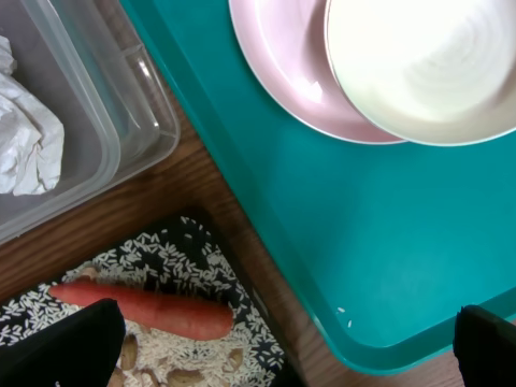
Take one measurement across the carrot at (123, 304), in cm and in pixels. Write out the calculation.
Actual span ≈ 13.1 cm
Edges: (49, 290), (231, 326)
Apparent span = √((231 − 49)² + (326 − 290)²) = 186 px
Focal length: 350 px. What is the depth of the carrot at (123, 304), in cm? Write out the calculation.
Distance from the camera = focal length × actual span / apparent span = 350 × 13.1 / 186 = 24.7 cm
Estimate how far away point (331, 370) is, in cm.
29.6
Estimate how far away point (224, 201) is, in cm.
25.7
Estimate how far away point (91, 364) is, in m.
0.082
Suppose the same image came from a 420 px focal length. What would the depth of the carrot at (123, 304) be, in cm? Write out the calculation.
Distance from the camera = focal length × actual span / apparent span = 420 × 13.1 / 186 = 29.6 cm
